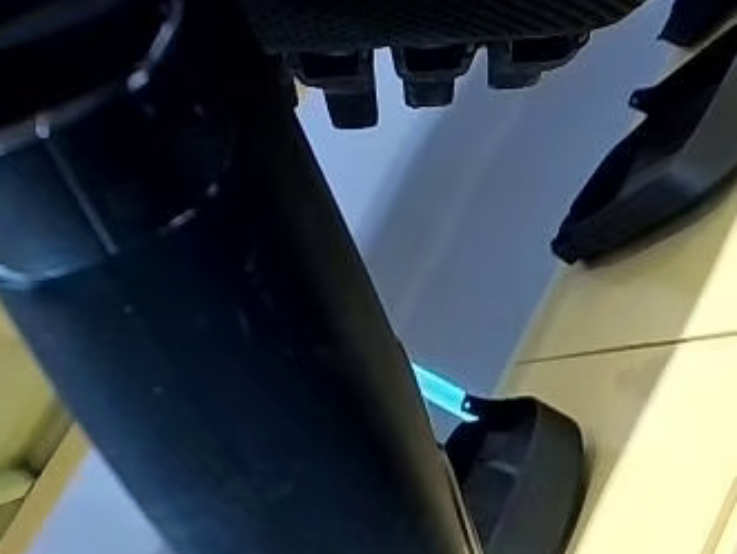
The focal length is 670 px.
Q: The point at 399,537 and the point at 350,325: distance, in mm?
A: approximately 27 millimeters
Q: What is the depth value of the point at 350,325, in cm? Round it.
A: approximately 6 centimeters
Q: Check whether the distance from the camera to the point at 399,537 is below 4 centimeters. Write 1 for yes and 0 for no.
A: 0
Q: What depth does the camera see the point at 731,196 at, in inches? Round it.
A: approximately 15 inches
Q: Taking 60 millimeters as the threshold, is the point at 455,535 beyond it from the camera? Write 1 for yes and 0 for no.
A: 1
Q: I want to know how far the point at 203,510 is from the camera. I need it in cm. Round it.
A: approximately 7 centimeters
